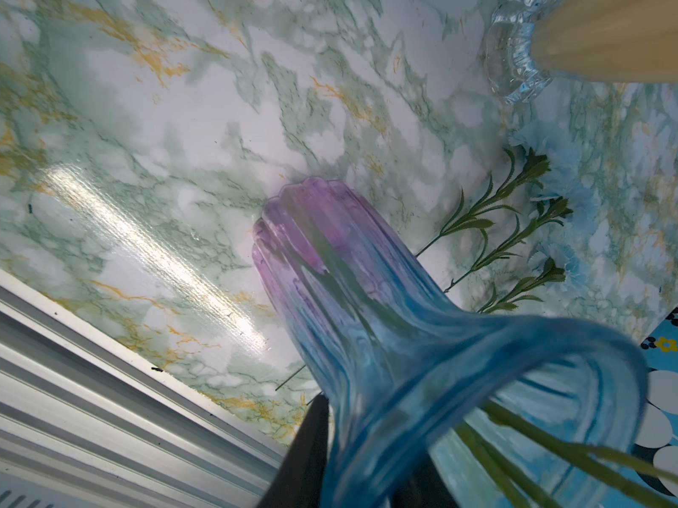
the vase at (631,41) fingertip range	9.7 inches
